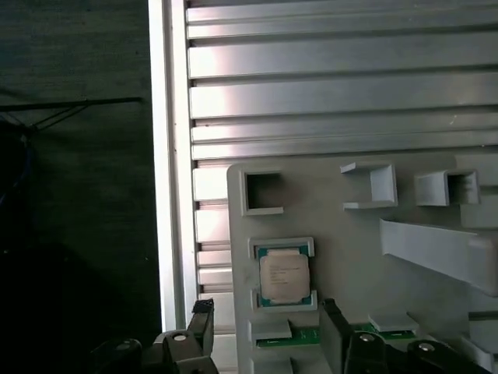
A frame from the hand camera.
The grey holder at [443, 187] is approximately 2.9 cm in width.
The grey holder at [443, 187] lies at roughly 25.1 cm from the camera.
